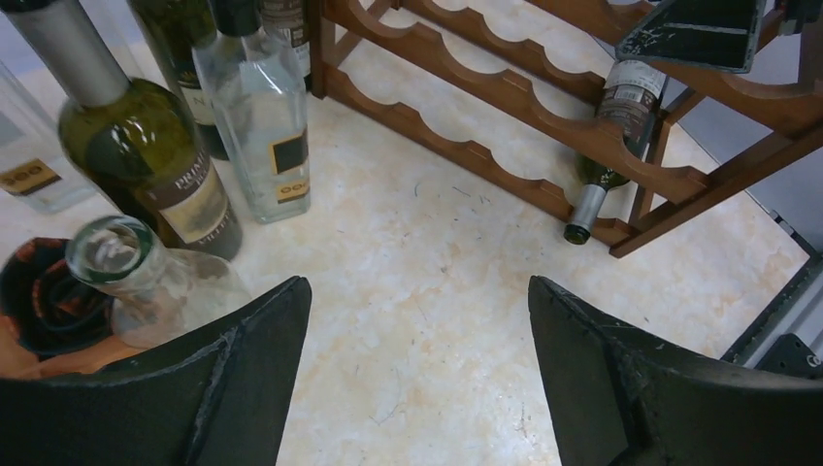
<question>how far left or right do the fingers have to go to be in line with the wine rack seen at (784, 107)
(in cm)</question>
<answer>Right 25.9 centimetres.</answer>
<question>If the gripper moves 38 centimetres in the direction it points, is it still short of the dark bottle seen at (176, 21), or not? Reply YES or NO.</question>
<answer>NO.</answer>
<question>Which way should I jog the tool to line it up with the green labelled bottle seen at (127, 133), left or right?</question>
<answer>Left.</answer>
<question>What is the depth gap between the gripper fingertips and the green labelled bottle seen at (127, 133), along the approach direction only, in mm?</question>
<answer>Approx. 112 millimetres.</answer>
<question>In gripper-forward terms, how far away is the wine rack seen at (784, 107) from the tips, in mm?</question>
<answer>Approx. 176 millimetres.</answer>
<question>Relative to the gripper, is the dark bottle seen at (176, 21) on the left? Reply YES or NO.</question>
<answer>YES.</answer>
